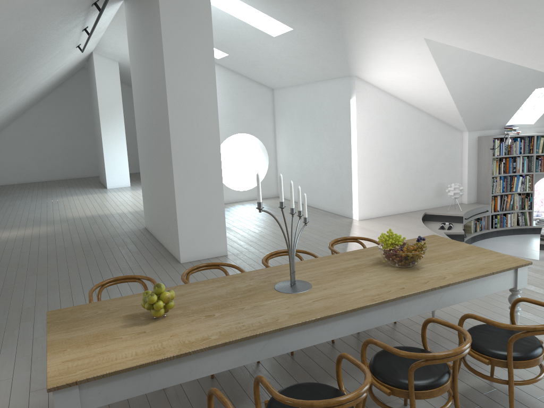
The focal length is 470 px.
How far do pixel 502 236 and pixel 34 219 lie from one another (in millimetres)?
9962

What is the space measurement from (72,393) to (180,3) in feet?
17.2

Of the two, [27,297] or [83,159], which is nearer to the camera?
[27,297]

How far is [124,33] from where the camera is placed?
10638 mm

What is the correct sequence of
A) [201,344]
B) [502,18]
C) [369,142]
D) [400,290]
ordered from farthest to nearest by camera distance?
[369,142], [502,18], [400,290], [201,344]

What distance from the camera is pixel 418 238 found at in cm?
362

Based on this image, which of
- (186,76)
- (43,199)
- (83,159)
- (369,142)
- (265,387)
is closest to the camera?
(265,387)

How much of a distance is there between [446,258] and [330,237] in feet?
12.8

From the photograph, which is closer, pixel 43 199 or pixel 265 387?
pixel 265 387

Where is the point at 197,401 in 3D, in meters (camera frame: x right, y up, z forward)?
(-0.53, -1.51, 3.37)

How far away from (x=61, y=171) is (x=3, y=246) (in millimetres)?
10343

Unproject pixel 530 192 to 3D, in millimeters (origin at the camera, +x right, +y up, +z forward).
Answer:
(5259, -44, 9582)

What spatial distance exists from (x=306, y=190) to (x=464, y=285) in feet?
23.2

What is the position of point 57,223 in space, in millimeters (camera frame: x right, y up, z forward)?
(-4453, -706, 9759)

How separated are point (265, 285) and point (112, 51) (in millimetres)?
11510

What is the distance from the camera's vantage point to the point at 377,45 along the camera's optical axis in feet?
21.8

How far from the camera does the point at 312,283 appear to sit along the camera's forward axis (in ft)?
11.0

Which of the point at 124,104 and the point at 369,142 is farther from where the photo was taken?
the point at 124,104

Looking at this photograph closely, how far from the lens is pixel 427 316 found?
454cm

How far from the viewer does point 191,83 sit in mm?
6403

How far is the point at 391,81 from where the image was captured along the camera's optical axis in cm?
794

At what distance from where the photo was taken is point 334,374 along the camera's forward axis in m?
3.62

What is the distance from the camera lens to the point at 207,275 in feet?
19.9
